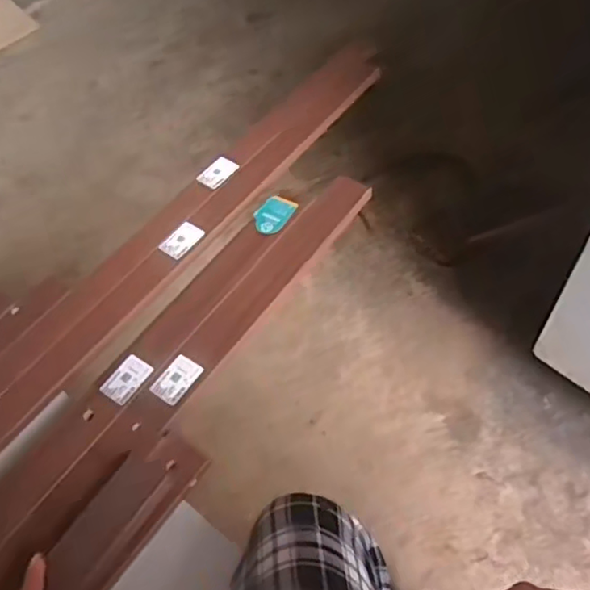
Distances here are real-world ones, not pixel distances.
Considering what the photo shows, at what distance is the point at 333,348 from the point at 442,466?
11.59 inches

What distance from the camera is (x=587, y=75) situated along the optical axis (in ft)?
6.047

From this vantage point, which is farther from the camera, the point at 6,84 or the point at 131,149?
the point at 6,84

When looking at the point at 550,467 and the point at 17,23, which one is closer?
the point at 550,467

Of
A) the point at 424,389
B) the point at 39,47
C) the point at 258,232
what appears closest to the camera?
the point at 258,232

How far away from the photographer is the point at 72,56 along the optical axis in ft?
6.773

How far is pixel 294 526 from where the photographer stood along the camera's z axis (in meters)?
0.560

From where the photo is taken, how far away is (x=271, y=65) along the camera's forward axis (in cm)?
187.3

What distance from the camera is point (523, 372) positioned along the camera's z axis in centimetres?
119.0

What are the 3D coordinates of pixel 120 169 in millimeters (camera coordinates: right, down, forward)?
(-474, -339, 1619)

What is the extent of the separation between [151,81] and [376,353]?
106.4 cm

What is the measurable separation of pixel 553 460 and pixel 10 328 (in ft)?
3.079

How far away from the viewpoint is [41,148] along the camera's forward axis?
1.667 meters

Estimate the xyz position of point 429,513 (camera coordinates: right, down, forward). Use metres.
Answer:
(0.230, 0.375, 1.036)

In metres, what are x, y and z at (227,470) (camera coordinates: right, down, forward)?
(-0.131, 0.339, 1.150)

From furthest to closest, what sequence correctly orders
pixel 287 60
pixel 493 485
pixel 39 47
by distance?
pixel 39 47 → pixel 287 60 → pixel 493 485

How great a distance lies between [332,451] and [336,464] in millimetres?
25

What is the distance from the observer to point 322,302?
1331 mm

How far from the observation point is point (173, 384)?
0.732 m

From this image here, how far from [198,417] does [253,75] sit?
109.7cm

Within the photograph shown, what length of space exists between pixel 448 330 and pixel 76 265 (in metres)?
0.860

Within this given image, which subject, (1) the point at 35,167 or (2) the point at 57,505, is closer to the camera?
(2) the point at 57,505

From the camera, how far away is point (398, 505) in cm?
102.8
